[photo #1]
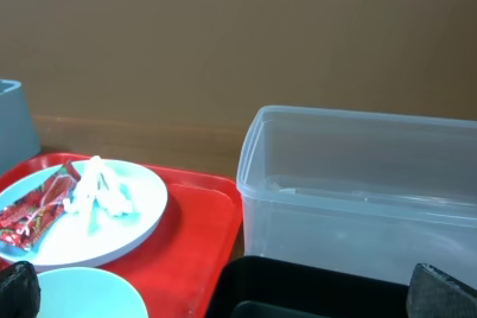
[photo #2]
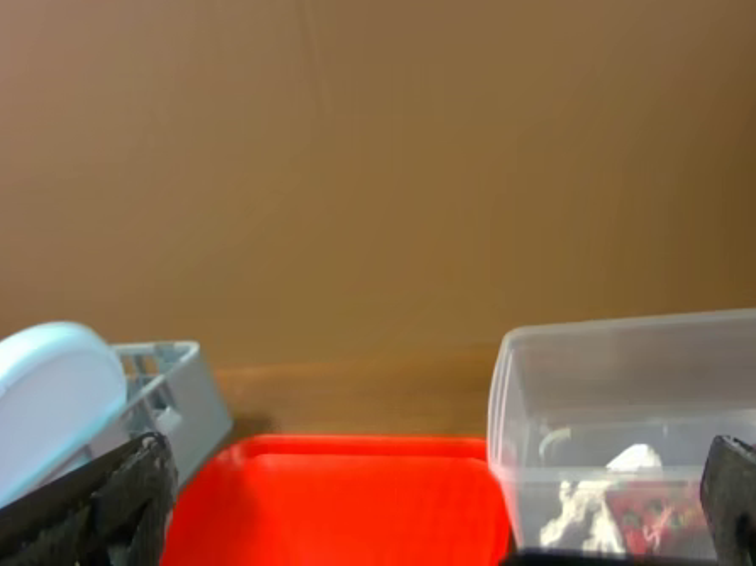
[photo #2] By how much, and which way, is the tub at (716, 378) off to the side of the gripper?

9.1 inches to the right

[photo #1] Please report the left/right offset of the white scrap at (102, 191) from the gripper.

5.4 inches to the left

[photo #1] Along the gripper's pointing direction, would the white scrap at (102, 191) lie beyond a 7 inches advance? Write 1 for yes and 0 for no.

1

